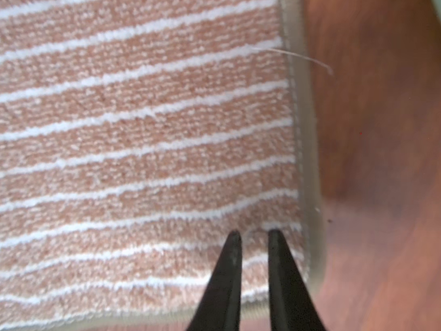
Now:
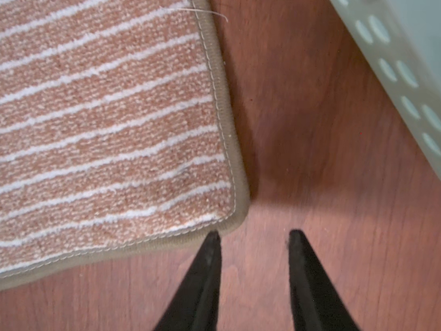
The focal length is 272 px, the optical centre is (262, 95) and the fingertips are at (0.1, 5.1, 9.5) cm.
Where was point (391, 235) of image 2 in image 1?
out of view
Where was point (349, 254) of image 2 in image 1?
[417, 328]
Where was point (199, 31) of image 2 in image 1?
[289, 78]
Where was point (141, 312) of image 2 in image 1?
out of view
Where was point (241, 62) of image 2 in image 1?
[331, 118]
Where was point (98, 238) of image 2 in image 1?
[138, 303]
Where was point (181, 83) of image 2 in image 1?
[260, 138]
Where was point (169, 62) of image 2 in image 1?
[248, 111]
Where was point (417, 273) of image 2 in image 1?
out of view
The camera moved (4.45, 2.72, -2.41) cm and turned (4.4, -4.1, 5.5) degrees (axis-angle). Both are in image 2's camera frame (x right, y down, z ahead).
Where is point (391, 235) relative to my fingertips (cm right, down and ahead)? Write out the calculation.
Same point in image 1: out of view, so can't triangulate
Depth by eye ≈ 12.7 cm
Right of the camera ≈ 6.1 cm
Down from the camera ≈ 6.1 cm
Offset = (right, down, depth) - fingertips = (6.1, 6.1, 12.7) - (0.1, 5.1, 9.5) = (6.0, 1.0, 3.2) cm
If I closed now, would that point be between the fingertips? no
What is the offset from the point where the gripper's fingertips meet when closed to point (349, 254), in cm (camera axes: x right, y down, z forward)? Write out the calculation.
Same point in image 1: (417, 328)
Lens distortion: small
Corrected for the turn = (417, 328) rotated by (-4.4, 4.1, -5.5) degrees = (483, 361)
Disparity in x = 483 - 349 = 134 px
Pixels from centre = 483 - 262 = 221 px
Depth = (focal length × move right - pixels from centre × move ahead) / disparity = (272 × 4.45 - 221 × (-2.41)) / 134 = (1210.4 - (-532.61)) / 134 = 1743.01 / 134 = 13.0 cm
Right of the camera ≈ 4.2 cm
Down from the camera ≈ 7.1 cm
Offset = (right, down, depth) - fingertips = (4.2, 7.1, 13.0) - (0.1, 5.1, 9.5) = (4.1, 2.0, 3.5) cm
If I closed now, would that point be between the fingertips? no
